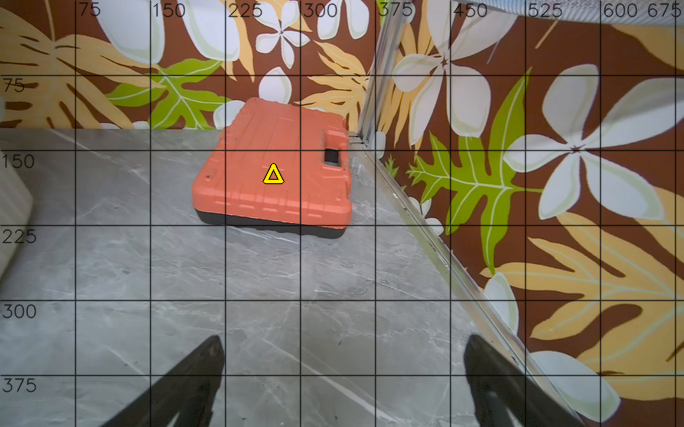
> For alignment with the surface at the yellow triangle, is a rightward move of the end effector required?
no
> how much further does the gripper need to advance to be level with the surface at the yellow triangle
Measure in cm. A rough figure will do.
24cm
